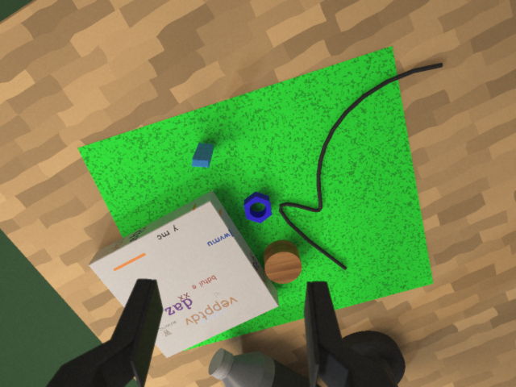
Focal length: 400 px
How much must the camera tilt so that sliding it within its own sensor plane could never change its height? ~22 deg
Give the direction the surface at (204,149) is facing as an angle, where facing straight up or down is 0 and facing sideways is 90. ~90 deg
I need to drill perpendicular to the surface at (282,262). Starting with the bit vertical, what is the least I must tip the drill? ~0 deg
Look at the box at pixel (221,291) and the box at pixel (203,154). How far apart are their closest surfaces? ~4.1 cm
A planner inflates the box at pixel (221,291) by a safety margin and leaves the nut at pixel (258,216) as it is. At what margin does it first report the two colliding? ~1.7 cm
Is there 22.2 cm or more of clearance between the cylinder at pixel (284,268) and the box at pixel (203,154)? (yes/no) no
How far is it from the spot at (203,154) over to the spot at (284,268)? ~14.6 cm
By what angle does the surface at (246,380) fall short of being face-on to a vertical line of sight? ~46 deg
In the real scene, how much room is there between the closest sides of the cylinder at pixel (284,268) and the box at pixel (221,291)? ~0.6 cm
